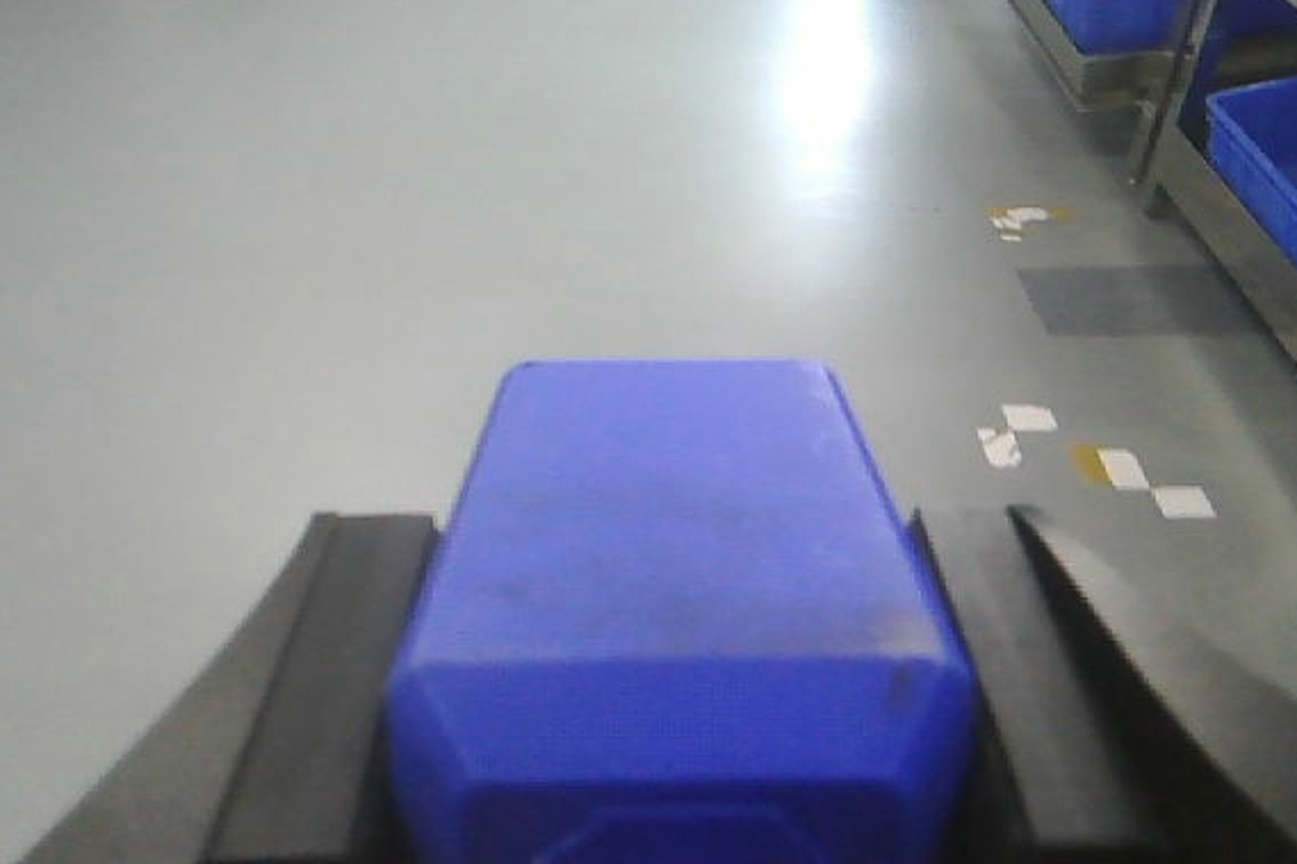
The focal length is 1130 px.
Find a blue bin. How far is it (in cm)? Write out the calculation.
Location: (682, 648)
Edges: (415, 612), (947, 612)
Span in pixels = 947 - 415 = 532 px
True span ≈ 4.1 cm
Distance = focal length · true span / span in pixels = 1130 · 4.1 / 532 = 8.7 cm
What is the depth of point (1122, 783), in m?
0.079
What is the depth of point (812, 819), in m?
0.073
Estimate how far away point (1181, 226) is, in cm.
191.0
